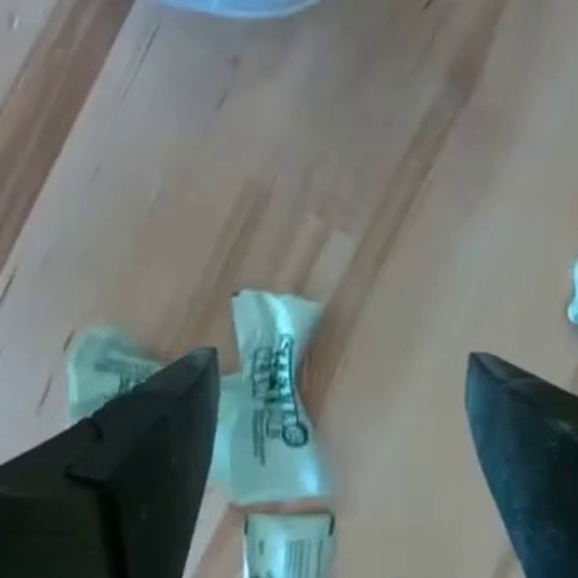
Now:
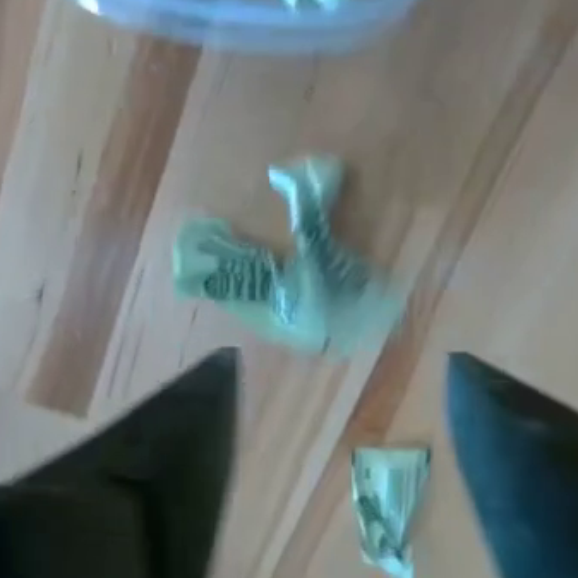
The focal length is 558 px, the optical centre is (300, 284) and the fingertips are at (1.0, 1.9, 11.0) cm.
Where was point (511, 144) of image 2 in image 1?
[420, 182]
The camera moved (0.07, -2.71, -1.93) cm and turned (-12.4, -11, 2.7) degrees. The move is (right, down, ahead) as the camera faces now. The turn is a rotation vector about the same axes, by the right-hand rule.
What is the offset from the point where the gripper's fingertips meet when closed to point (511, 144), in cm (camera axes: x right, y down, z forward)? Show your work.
In image 1: (420, 182)
Lens distortion: small
Without the rotation = (420, 182) rotated by (12.4, 11, -2.7) degrees = (543, 29)
Disparity in y = 29 - 144 = -115 px
Pixels from centre = 29 - 284 = -255 px
Depth = (focal length * move down - pixels from centre * move ahead) / disparity = (558 * (-2.71) - (-255) * (-1.93)) / (-115) = (-1512.18 - 492.15) / (-115) = -2004.33 / (-115) = 17.4 cm
Right of the camera = (x - centre x) * depth / focal length = (511 - 300) * 17.4 / 558 = 6.6 cm
Down from the camera = (y - centre y) * depth / focal length = (144 - 284) * 17.4 / 558 = -4.4 cm
From the fingertips = (right, down, depth) - fingertips = (6.6, -4.4, 17.4) - (1.0, 1.9, 11.0) = (5.6, -6.3, 6.4) cm
Between the fingers? no
